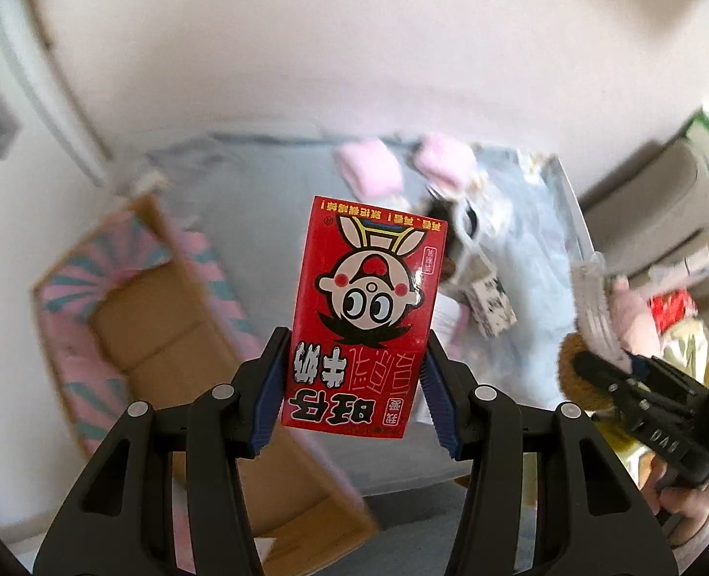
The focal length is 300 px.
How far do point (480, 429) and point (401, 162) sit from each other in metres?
0.367

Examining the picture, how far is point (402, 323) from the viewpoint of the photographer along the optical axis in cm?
10.0

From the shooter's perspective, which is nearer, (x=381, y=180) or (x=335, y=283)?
(x=335, y=283)

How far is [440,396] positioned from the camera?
0.277ft

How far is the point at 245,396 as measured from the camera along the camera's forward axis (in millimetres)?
77

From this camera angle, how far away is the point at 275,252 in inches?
12.87

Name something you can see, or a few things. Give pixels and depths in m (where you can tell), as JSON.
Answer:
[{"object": "small printed box", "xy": [492, 303], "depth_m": 0.324}, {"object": "open box", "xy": [160, 332]}, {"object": "red milk carton", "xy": [365, 317], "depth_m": 0.099}]

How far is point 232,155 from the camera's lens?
0.331 meters

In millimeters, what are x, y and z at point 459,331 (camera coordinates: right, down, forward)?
(113, 48, 311)

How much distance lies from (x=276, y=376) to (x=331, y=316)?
0.027m

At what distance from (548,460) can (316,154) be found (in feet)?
1.253

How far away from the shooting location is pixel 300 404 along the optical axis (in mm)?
100

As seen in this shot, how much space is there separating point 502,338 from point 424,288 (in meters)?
0.267

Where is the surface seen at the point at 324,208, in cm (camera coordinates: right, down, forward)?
(-1.0, -2.6, 9.7)

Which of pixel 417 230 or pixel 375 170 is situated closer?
pixel 417 230

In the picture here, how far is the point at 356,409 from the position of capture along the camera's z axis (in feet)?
0.330

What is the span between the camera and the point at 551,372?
1.003 feet
